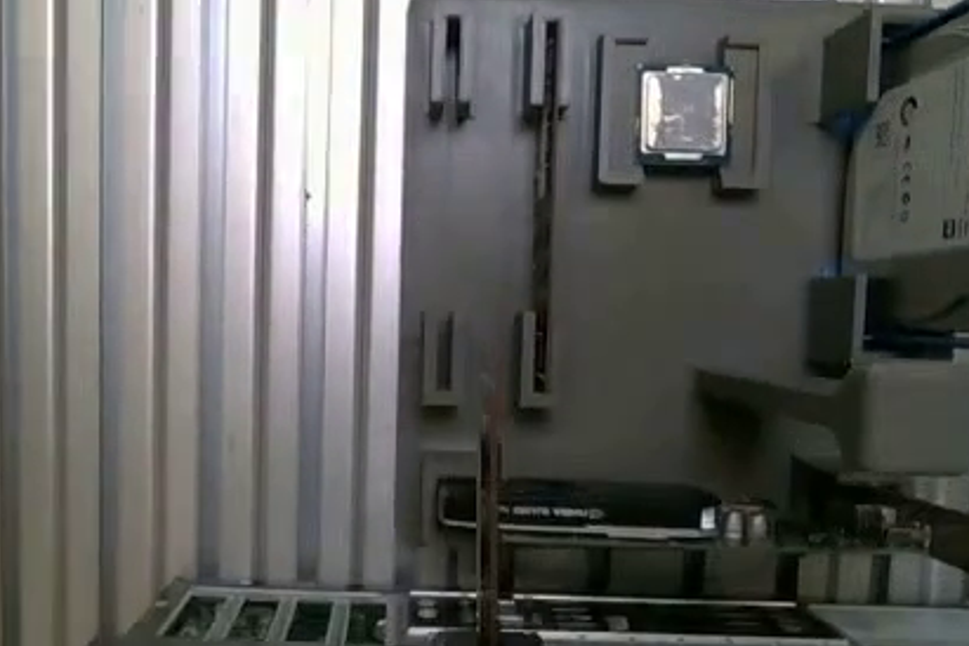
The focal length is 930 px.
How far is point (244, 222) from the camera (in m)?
0.361
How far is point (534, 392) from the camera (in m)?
0.350
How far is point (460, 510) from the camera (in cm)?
31.9
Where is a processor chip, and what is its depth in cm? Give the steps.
Position in the image: (684, 100)
Edges: (684, 67), (684, 163)
Apparent span = 163 - 67 = 96 px
True span ≈ 3.5 cm
Depth = focal length × true span / apparent span = 930 × 3.5 / 96 = 33.9 cm
